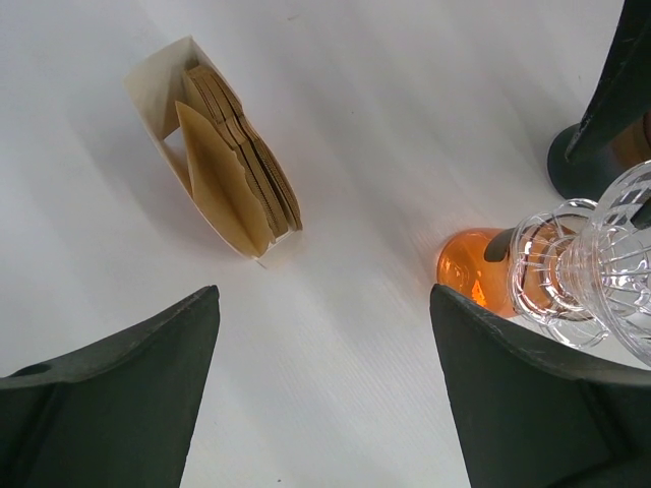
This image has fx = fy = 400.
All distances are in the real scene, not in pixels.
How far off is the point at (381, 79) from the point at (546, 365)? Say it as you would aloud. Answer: Thirty-eight centimetres.
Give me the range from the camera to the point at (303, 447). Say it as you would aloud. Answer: Thirty-five centimetres.
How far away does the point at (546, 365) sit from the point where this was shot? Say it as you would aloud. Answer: Eight centimetres.
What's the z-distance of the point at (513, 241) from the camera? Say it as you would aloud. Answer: Twenty-six centimetres.
